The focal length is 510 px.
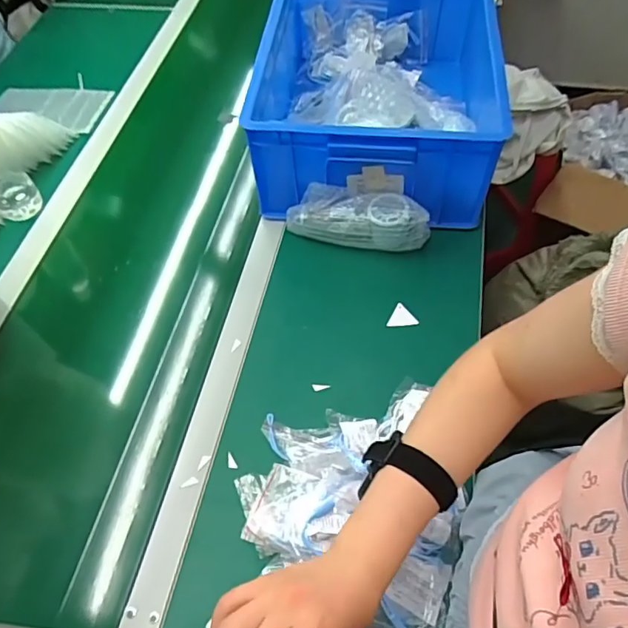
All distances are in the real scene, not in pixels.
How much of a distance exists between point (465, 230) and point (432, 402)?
43.1 cm

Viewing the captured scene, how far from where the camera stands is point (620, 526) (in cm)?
22.3

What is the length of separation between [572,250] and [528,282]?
125mm

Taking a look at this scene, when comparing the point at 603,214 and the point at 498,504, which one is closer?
the point at 498,504

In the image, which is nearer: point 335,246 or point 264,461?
point 264,461

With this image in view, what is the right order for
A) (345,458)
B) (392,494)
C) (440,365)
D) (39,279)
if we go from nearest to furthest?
(392,494) < (345,458) < (440,365) < (39,279)

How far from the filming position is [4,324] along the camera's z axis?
29.37 inches

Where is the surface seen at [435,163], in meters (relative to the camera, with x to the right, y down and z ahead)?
(0.159, -0.194, 0.686)

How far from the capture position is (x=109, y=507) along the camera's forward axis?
1.865 ft

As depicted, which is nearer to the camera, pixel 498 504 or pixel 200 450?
pixel 498 504

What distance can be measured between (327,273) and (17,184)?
496 millimetres

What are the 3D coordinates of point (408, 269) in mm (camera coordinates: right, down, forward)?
(136, -62, 738)

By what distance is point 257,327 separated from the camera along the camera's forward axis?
68.3 cm

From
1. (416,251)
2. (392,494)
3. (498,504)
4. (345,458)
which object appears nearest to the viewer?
(392,494)

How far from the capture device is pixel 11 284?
87.9cm

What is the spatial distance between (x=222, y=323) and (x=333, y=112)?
0.391 m

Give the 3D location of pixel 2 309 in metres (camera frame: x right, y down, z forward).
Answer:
(-0.420, -0.004, 0.710)

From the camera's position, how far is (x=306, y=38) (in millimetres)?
1005

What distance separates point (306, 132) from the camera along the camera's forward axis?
676 millimetres

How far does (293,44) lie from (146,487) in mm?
845

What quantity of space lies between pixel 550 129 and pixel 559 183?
0.215 m

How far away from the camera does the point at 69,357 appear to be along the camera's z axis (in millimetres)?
1004

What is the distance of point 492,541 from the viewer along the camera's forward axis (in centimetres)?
41.2
